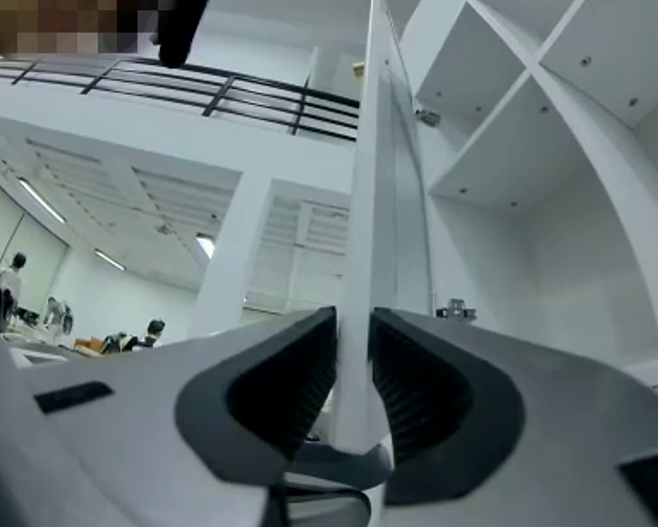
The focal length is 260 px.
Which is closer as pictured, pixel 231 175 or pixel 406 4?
pixel 231 175

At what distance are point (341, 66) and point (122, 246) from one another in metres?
5.111

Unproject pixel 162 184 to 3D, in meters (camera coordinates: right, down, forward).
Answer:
(-1.822, -0.751, 2.494)

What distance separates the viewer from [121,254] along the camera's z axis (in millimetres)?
4818

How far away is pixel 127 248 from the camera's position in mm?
4473

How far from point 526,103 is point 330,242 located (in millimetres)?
2754

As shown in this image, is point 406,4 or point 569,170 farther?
point 406,4

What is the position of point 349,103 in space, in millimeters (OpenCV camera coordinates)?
(206, -1723, 2449)

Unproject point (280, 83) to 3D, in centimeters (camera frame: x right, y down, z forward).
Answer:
(-57.4, -191.5, 234.9)

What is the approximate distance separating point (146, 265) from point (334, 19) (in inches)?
223.60

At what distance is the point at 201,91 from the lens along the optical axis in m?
2.090

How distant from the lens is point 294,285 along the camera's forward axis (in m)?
4.845

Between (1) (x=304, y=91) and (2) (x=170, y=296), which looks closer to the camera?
(1) (x=304, y=91)

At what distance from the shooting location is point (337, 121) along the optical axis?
2383 millimetres

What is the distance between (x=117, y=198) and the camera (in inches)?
112.02

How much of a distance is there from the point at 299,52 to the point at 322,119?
5.523 feet

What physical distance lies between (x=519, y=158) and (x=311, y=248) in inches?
112.53

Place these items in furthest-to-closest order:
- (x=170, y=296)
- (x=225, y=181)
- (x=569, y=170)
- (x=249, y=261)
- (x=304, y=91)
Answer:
(x=170, y=296) → (x=304, y=91) → (x=225, y=181) → (x=249, y=261) → (x=569, y=170)

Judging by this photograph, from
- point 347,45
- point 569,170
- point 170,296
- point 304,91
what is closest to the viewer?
point 569,170

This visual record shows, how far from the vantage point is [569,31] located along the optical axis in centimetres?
12.7

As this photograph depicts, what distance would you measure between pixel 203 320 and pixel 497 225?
1428 mm

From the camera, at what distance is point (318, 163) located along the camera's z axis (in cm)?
182.5

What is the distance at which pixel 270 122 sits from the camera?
2211 mm
